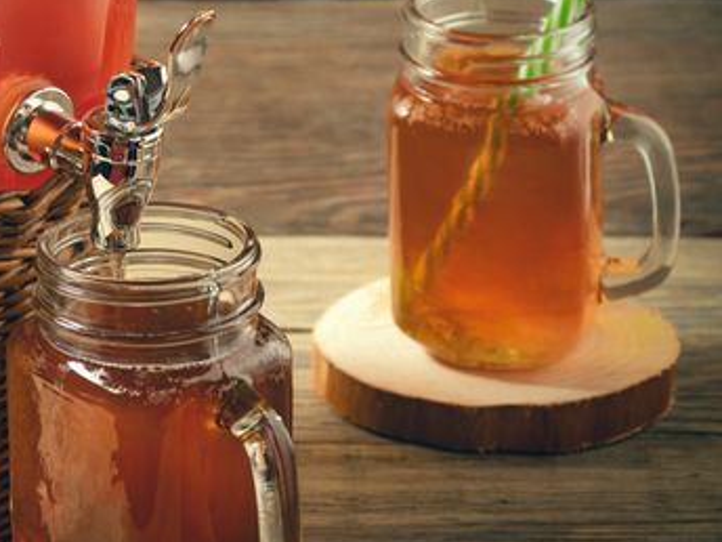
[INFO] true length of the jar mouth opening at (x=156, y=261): 6.8cm
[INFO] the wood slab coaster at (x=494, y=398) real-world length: 12.3cm
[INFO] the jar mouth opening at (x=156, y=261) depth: 94.0cm
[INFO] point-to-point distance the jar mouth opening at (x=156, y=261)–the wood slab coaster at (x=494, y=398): 15.2cm
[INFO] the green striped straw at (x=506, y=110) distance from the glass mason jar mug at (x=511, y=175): 2.2cm
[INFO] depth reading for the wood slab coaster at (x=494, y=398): 102.7cm
